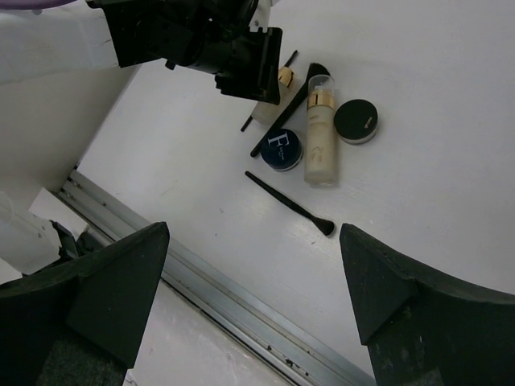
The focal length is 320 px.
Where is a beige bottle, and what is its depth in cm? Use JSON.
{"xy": [320, 137], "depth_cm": 45.3}
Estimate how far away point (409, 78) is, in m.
0.47
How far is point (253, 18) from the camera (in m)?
0.37
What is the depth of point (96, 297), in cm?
8.8
